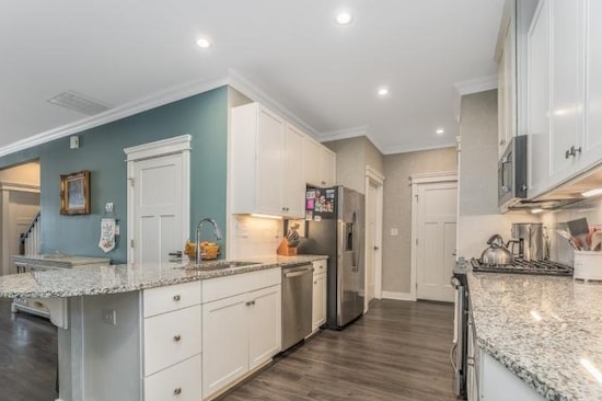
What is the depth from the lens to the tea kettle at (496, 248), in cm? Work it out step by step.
Edge pixels: (480, 257), (513, 257)
Actual span parallel to the image plane ≈ 25.1 cm
Span in the image = 513 - 480 = 33 px
Focal length ≈ 300 px
Depth = focal length * actual span / span in the image = 300 * 25.1 / 33 = 228.2 cm
